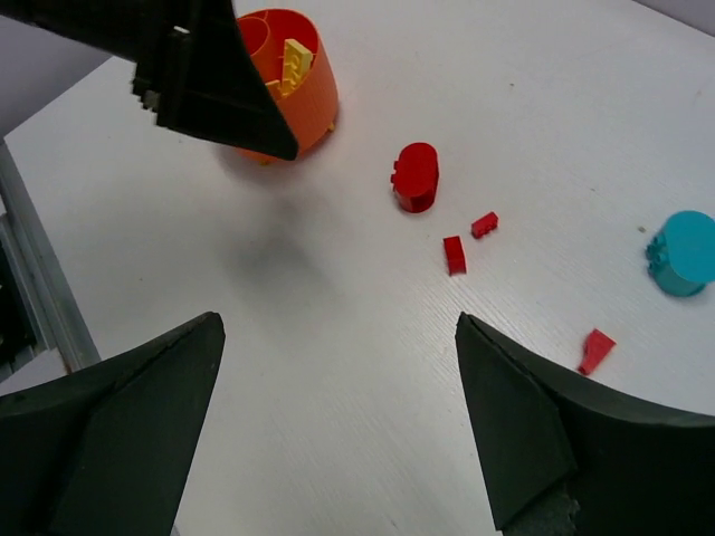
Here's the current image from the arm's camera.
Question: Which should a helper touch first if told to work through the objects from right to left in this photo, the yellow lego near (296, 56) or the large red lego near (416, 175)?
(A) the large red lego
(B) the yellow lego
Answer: (A) the large red lego

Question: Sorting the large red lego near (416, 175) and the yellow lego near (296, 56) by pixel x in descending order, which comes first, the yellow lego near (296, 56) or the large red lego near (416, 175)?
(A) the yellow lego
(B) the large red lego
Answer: (B) the large red lego

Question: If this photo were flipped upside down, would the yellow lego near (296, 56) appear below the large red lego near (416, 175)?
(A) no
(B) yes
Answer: (B) yes

